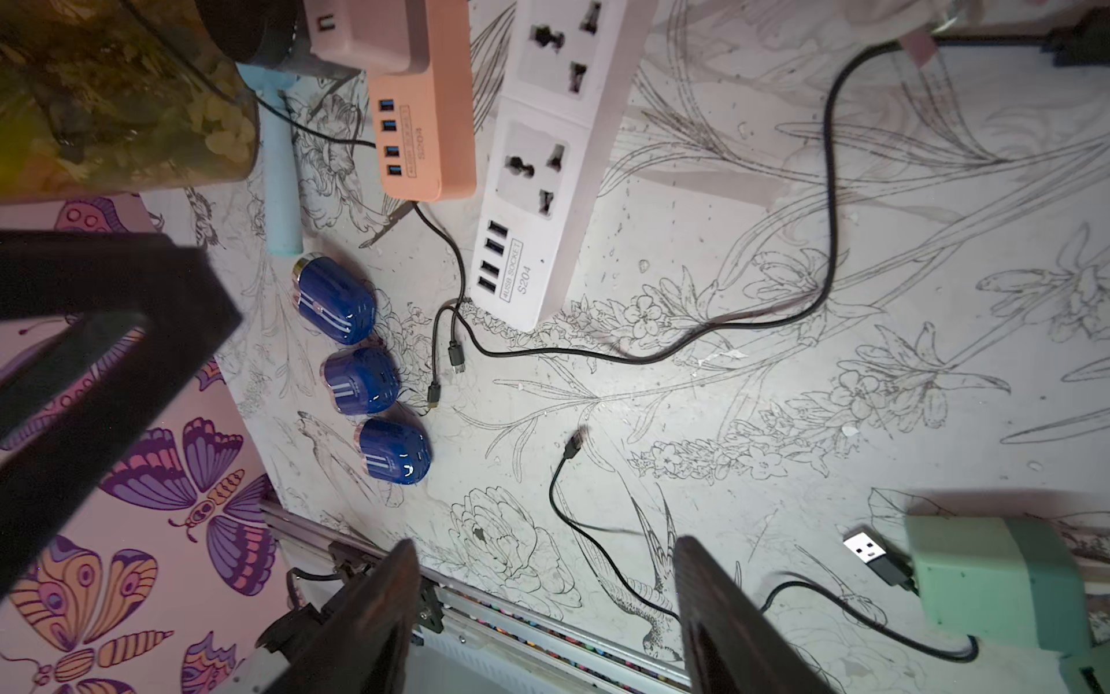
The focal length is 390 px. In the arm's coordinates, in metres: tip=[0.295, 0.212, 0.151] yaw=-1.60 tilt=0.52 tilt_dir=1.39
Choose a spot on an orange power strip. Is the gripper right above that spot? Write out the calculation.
Orange power strip: pixel (422, 107)
Where the gripper would land: (678, 350)
Offset right in the image ≈ -0.138 m
Offset up in the image ≈ 0.111 m
Image right, in the arm's axes = (cos(yaw), sin(yaw)) = (cos(-1.60), sin(-1.60)) = (-0.029, -1.000)
Image up, in the arm's axes = (-sin(yaw), cos(yaw)) = (1.000, -0.029)
Move = offset right * image right + offset up * image up = -0.138 * (-0.029, -1.000) + 0.111 * (1.000, -0.029) = (0.115, 0.135) m
New position = tip + move = (0.295, 0.212) + (0.115, 0.135) = (0.410, 0.347) m
Length of the move = sqrt(0.115^2 + 0.135^2) = 0.177 m
Lined up (within 0.02 m)? 0.177 >= 0.02, so no
